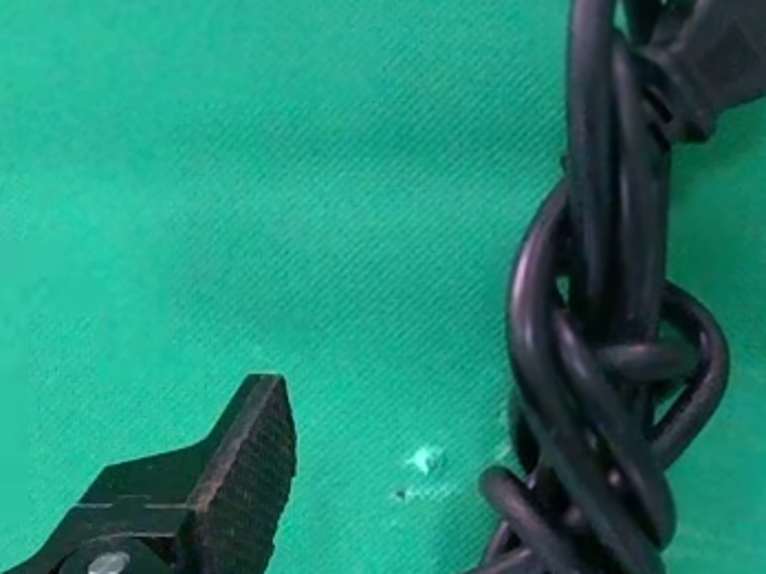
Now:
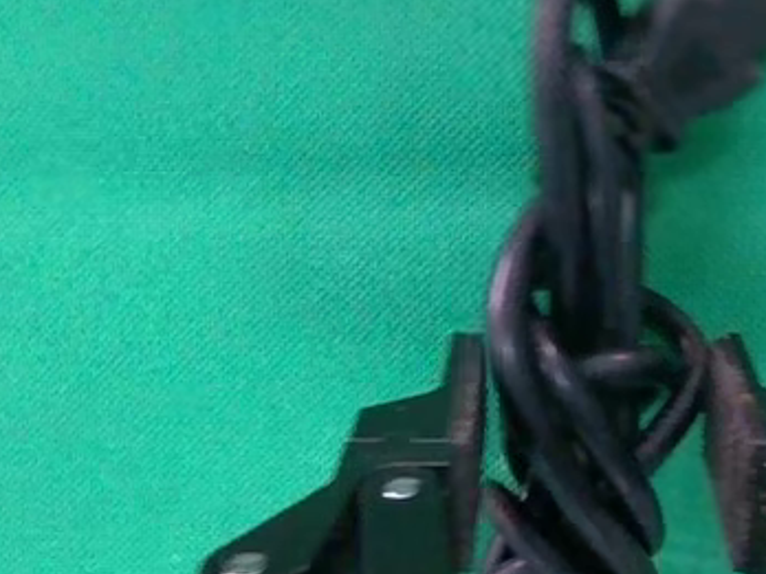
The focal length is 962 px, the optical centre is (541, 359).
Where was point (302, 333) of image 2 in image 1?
[292, 321]
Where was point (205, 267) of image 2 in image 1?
[196, 254]
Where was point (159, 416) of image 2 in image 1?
[149, 403]
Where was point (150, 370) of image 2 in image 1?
[140, 357]
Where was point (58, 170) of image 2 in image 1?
[47, 156]
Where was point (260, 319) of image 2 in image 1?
[250, 307]
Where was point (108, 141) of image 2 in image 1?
[98, 128]
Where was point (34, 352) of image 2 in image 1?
[23, 339]
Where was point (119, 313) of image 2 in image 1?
[109, 300]
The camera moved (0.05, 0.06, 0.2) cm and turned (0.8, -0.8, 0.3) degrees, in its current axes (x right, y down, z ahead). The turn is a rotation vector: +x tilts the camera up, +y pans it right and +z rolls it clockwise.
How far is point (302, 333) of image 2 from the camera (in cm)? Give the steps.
In image 1: (292, 321)
Lens distortion: small
Corrected for the turn = (292, 321) rotated by (-0.8, 0.8, -0.3) degrees = (306, 336)
Parallax in x = 306 − 302 = 4 px, too small to triangulate
Depth ≈ 20.0 cm
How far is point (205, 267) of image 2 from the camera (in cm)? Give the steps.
In image 1: (196, 254)
Lens distortion: small
Corrected for the turn = (196, 254) rotated by (-0.8, 0.8, -0.3) degrees = (211, 270)
Parallax in x = 211 − 205 = 6 px, too small to triangulate
Depth ≈ 19.9 cm
